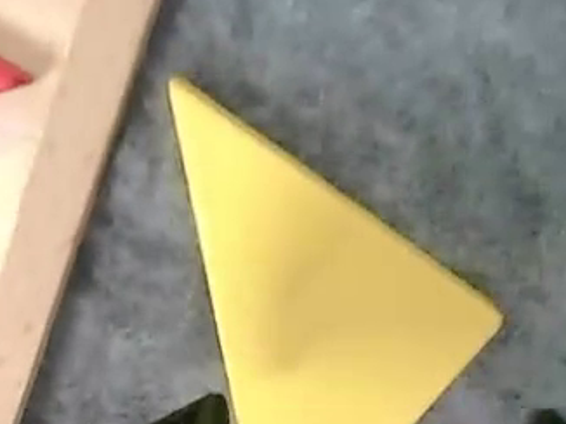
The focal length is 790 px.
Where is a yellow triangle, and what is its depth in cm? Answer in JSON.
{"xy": [346, 331], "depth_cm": 14.1}
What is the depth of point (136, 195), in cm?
13.8
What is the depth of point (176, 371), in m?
0.15
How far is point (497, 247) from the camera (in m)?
0.14
